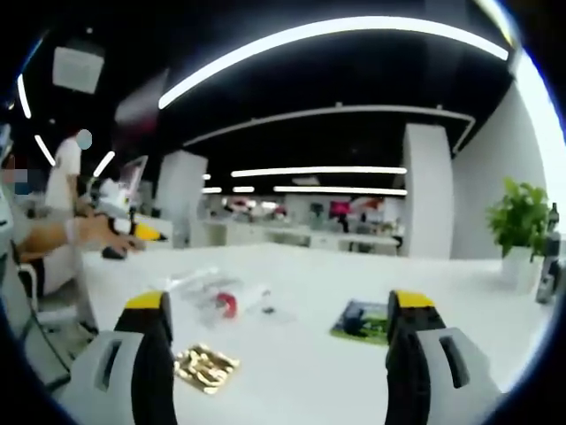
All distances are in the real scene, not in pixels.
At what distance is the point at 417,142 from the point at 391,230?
2.576 m

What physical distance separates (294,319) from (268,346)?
9.5cm

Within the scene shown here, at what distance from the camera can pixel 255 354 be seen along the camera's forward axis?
0.187 m

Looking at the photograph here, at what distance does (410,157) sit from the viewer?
7.490ft

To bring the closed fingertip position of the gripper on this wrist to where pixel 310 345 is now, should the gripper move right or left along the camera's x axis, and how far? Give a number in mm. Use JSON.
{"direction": "right", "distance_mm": 32}

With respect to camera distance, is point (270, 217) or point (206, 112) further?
point (270, 217)

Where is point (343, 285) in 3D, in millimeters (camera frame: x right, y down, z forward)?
(181, 210, 488)

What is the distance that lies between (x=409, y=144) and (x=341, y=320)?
303.5 centimetres

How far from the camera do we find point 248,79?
2293mm

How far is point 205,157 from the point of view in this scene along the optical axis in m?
5.084

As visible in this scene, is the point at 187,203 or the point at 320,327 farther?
the point at 187,203

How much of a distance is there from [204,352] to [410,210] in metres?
2.956

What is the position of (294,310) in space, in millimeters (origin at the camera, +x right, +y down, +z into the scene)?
(27, 191, 330)

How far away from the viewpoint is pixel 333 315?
310 mm

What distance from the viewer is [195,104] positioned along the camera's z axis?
2.877 m

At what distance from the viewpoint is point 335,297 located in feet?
1.322

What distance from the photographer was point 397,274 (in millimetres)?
583

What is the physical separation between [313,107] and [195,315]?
3.253 metres

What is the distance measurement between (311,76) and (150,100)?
2284 mm

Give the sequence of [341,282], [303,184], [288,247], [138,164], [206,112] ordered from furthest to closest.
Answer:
[303,184] → [206,112] → [288,247] → [138,164] → [341,282]

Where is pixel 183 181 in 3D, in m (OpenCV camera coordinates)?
(-2.570, -0.821, 4.481)

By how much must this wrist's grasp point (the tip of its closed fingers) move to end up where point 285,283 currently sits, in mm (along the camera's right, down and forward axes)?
(2, 142, 363)

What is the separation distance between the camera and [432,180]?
2.108m

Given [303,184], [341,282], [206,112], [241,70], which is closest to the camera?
[341,282]

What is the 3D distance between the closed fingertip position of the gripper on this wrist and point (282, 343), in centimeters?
15.8

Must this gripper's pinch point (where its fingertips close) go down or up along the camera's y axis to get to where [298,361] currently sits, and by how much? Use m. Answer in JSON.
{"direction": "down", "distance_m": 0.130}
